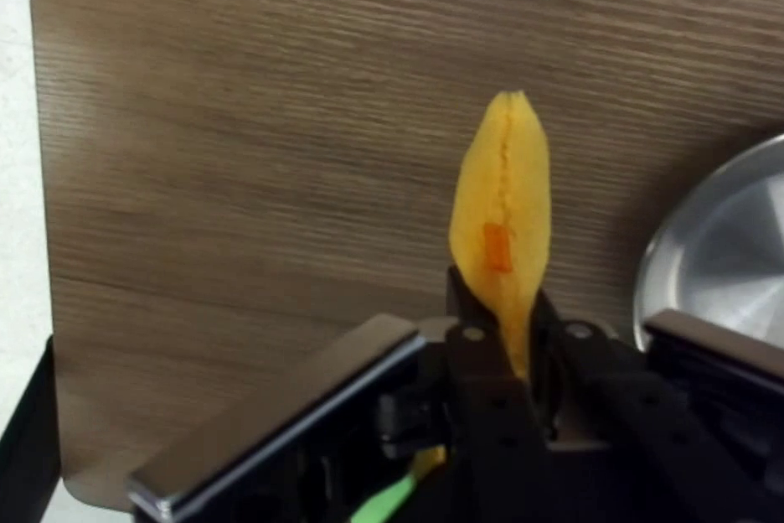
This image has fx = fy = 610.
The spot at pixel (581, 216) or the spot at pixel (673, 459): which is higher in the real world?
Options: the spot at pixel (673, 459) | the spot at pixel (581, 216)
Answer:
the spot at pixel (673, 459)
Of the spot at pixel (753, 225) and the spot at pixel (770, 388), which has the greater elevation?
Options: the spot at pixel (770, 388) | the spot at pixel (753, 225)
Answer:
the spot at pixel (770, 388)
